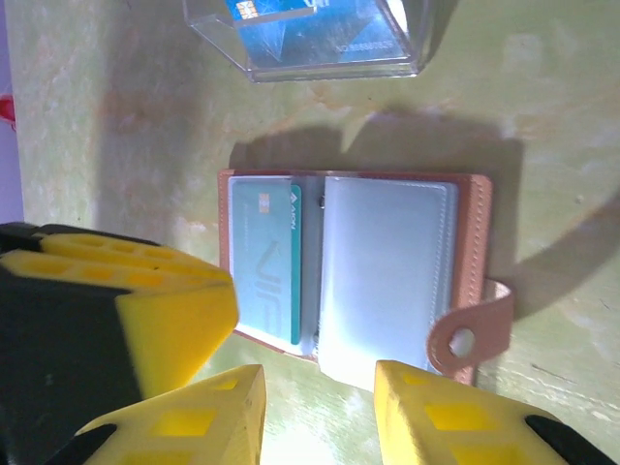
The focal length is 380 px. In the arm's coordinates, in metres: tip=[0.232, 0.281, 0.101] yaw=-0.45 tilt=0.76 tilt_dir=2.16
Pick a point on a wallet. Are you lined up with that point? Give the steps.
Wallet: at (356, 266)
Going straight down, the gripper lands at: (439, 309)
Offset right in the image ≈ -0.038 m
Offset up in the image ≈ 0.014 m
Image right, in the arm's axes = (cos(yaw), sin(yaw)) = (cos(-0.45), sin(-0.45)) = (0.900, -0.435)
Image up, in the arm's axes = (-sin(yaw), cos(yaw)) = (0.435, 0.900)
Move = offset right × image right + offset up × image up = -0.038 × (0.900, -0.435) + 0.014 × (0.435, 0.900) = (-0.028, 0.029) m
Target = tip + move = (0.232, 0.281) + (-0.028, 0.029) = (0.204, 0.310) m
Distance to move = √((-0.028)² + 0.029²) = 0.040 m
Lined up (within 0.02 m)? 0.040 ≥ 0.02, so no
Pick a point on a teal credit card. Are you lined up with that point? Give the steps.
Teal credit card: at (265, 205)
Going straight down, the gripper lands at: (439, 309)
Offset right in the image ≈ -0.094 m
Offset up in the image ≈ 0.043 m
Image right, in the arm's axes = (cos(yaw), sin(yaw)) = (cos(-0.45), sin(-0.45)) = (0.900, -0.435)
Image up, in the arm's axes = (-sin(yaw), cos(yaw)) = (0.435, 0.900)
Move = offset right × image right + offset up × image up = -0.094 × (0.900, -0.435) + 0.043 × (0.435, 0.900) = (-0.066, 0.080) m
Target = tip + move = (0.232, 0.281) + (-0.066, 0.080) = (0.166, 0.361) m
Distance to move = √((-0.066)² + 0.080²) = 0.104 m
Lined up (within 0.02 m)? 0.104 ≥ 0.02, so no
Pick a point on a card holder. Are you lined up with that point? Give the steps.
Card holder: at (468, 334)
Going straight down, the gripper lands at: (439, 309)
Offset right in the image ≈ 0.019 m
Offset up in the image ≈ 0.000 m
Image right, in the arm's axes = (cos(yaw), sin(yaw)) = (cos(-0.45), sin(-0.45)) = (0.900, -0.435)
Image up, in the arm's axes = (-sin(yaw), cos(yaw)) = (0.435, 0.900)
Move = offset right × image right + offset up × image up = 0.019 × (0.900, -0.435) + 0.000 × (0.435, 0.900) = (0.017, -0.008) m
Target = tip + move = (0.232, 0.281) + (0.017, -0.008) = (0.249, 0.273) m
Distance to move = √(0.017² + (-0.008)²) = 0.019 m
Lined up (within 0.02 m)? 0.019 < 0.02, so yes
